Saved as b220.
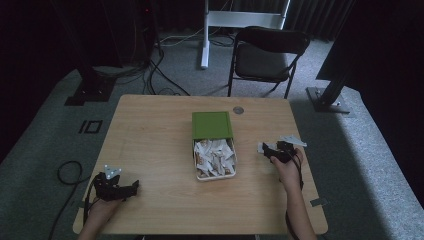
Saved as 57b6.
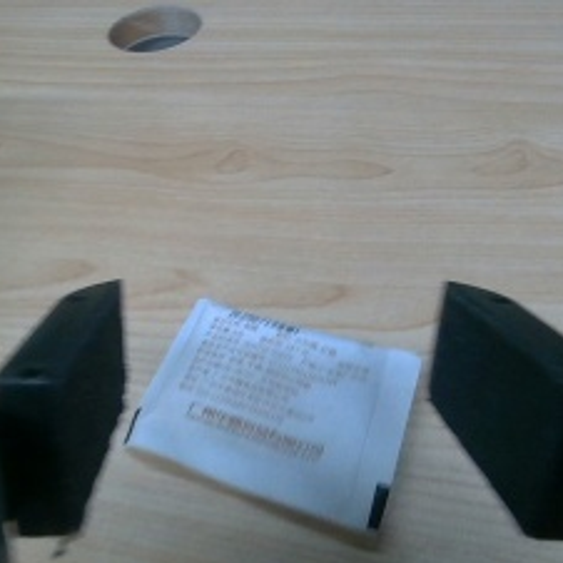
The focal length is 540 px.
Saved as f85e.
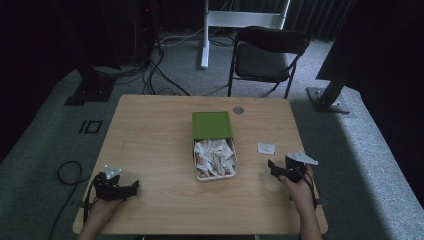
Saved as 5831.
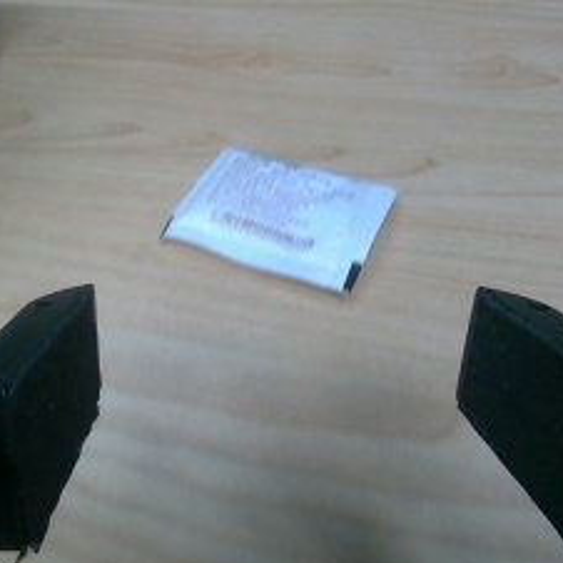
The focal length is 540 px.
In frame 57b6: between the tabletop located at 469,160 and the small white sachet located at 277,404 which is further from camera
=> the tabletop
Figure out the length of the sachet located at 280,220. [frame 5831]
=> approx. 2.5 inches
